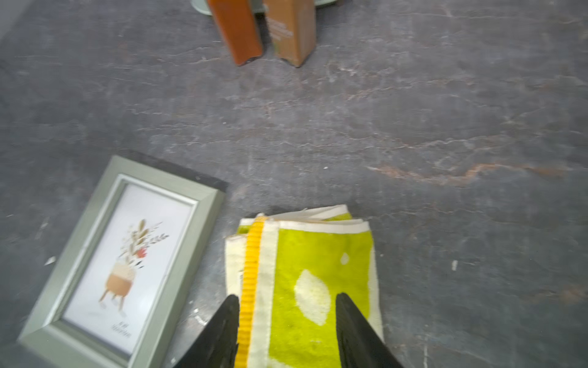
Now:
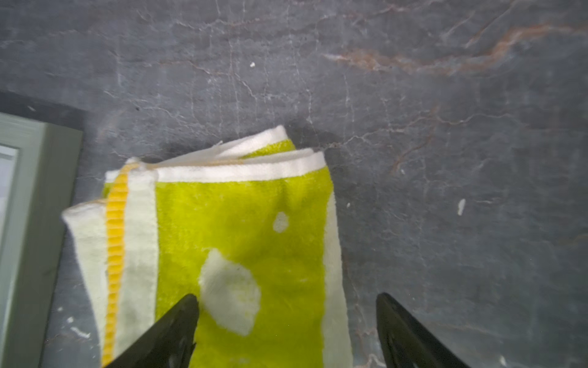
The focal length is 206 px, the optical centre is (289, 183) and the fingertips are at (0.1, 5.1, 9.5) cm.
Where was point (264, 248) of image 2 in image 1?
[334, 272]
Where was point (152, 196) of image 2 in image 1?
[276, 235]
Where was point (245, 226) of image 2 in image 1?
[325, 258]
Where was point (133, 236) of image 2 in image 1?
[263, 256]
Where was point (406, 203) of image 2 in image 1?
[418, 258]
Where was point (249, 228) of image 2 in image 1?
[327, 259]
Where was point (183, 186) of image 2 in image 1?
[293, 232]
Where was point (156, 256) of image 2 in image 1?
[273, 269]
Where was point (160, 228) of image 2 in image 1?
[277, 253]
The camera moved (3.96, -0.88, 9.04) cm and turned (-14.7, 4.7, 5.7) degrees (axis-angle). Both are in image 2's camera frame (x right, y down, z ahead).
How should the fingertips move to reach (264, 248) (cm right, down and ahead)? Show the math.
Same point in image 1: (334, 272)
Lens distortion: small
With the camera's turn undone = (334, 272) rotated by (14.7, -4.7, -5.7) degrees = (319, 210)
Disparity in x = 319 - 264 = 55 px
Pixels from centre = 319 - 289 = 30 px
Depth = (focal length × move right - pixels from centre × move ahead) / disparity = (206 × 3.96 - 30 × 9.04) / 55 = (815.76 - 271.2) / 55 = 544.56 / 55 = 9.9 cm
Right of the camera ≈ -1.2 cm
Down from the camera ≈ 2.9 cm
From the fingertips = (right, down, depth) - fingertips = (-1.2, 2.9, 9.9) - (0.1, 5.1, 9.5) = (-1.3, -2.2, 0.4) cm
Between the fingers? maybe
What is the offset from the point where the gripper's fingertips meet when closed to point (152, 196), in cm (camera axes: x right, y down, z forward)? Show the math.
Same point in image 1: (276, 235)
Lens distortion: small
With the camera's turn undone = (276, 235) rotated by (14.7, -4.7, -5.7) degrees = (262, 183)
Disparity in x = 262 - 152 = 110 px
Pixels from centre = 262 - 289 = -27 px
Depth = (focal length × move right - pixels from centre × move ahead) / disparity = (206 × 3.96 - (-27) × 9.04) / 110 = (815.76 - (-244.08)) / 110 = 1059.84 / 110 = 9.6 cm
Right of the camera = (x - centre x) × depth / focal length = (152 - 289) × 9.6 / 206 = -6.4 cm
Down from the camera = (y - centre y) × depth / focal length = (196 - 183) × 9.6 / 206 = 0.6 cm
From the fingertips = (right, down, depth) - fingertips = (-6.4, 0.6, 9.6) - (0.1, 5.1, 9.5) = (-6.5, -4.5, 0.1) cm
Between the fingers? no
